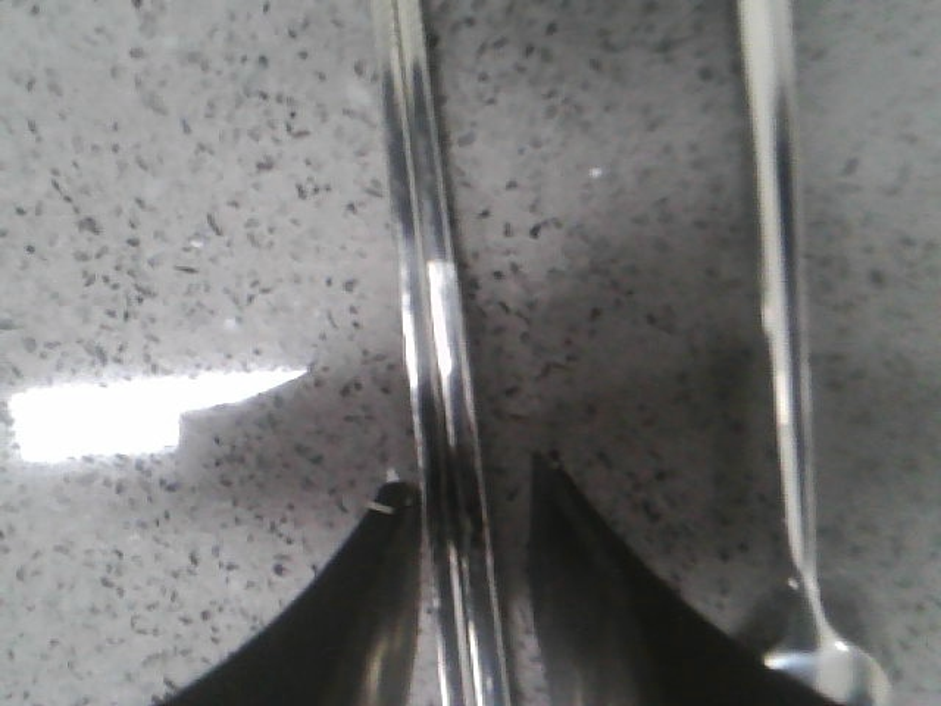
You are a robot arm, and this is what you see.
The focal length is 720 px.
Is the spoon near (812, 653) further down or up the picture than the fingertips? Down.
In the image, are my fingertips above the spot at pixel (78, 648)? Yes.
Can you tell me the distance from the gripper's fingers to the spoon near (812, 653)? 7.4cm.
